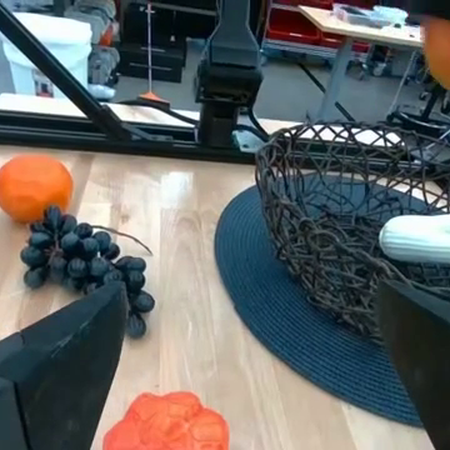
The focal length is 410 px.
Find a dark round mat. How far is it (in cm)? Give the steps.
Location: (273, 300)
Edges: (220, 218), (375, 414)
Span in the image = sqrt((375 - 220)^2 + (414 - 218)^2) = 250 px
Real span: about 25.4 cm
Depth = focal length * real span / span in the image = 410 * 25.4 / 250 = 41.7 cm
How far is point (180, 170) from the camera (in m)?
0.557
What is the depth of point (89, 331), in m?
0.081
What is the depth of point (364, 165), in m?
0.621
